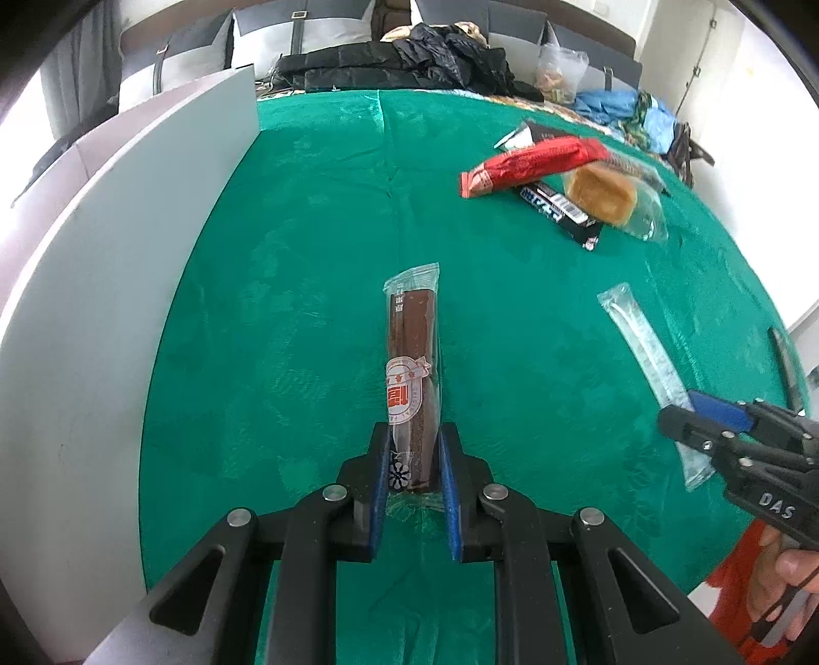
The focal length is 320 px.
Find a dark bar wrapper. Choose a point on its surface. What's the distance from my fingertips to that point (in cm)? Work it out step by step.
Where the fingertips would meet: at (413, 434), depth: about 13.1 cm
Dark bar wrapper: at (413, 398), depth: about 12.6 cm
Forward = object depth - fingertip depth = 12.6 - 13.1 = -0.5 cm
Right of the fingertips: about 0.0 cm
Down from the fingertips: about -1.6 cm
Straight-line distance = sqrt(forward^2 + right^2 + down^2) = sqrt((-0.5)^2 + 0.0^2 + (-1.6)^2) = 1.7 cm
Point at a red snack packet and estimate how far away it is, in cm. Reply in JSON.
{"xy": [564, 153], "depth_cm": 19.3}
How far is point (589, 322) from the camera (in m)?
0.184
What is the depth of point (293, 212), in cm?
20.7
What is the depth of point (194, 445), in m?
0.121
